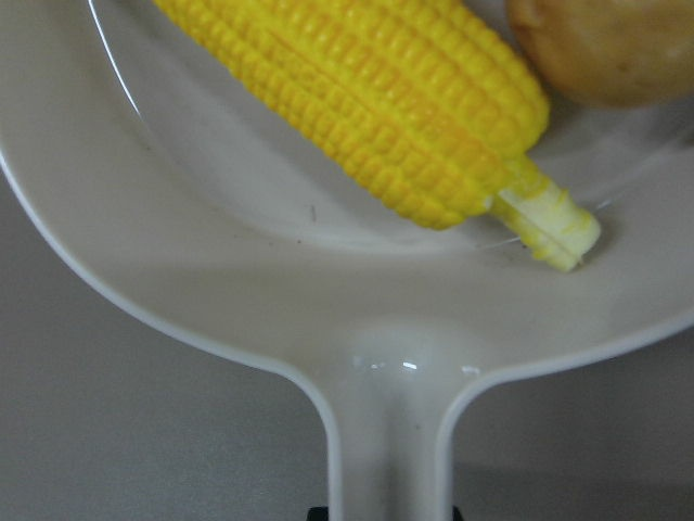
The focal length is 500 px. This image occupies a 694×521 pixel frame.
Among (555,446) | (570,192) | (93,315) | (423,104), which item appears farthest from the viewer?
(93,315)

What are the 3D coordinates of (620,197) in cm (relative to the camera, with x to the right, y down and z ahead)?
(8.3, -2.0, 15.3)

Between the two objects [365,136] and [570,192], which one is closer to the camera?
[365,136]

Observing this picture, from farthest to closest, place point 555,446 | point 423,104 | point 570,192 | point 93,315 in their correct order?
1. point 93,315
2. point 555,446
3. point 570,192
4. point 423,104

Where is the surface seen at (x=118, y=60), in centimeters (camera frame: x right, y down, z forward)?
(-8.0, -7.1, 17.6)

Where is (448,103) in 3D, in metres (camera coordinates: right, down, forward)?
(0.025, -0.040, 0.126)

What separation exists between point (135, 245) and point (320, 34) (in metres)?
0.080

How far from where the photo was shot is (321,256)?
0.171m

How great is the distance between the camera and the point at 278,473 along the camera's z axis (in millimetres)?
227

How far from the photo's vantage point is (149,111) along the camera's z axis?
0.586 ft

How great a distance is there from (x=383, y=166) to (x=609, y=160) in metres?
0.073

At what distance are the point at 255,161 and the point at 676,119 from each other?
0.434 ft

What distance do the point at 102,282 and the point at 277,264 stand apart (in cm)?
5.4

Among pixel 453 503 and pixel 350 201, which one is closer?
pixel 350 201

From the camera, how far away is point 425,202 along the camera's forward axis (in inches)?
5.41

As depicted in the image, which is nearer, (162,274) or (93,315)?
(162,274)

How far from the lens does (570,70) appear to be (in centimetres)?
12.6

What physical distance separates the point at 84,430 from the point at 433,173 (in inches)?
8.70

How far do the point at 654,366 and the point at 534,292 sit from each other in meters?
0.072

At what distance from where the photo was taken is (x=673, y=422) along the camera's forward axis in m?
0.176

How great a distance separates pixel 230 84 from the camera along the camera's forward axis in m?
0.171

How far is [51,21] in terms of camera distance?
6.27 inches

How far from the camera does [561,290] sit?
0.433 feet
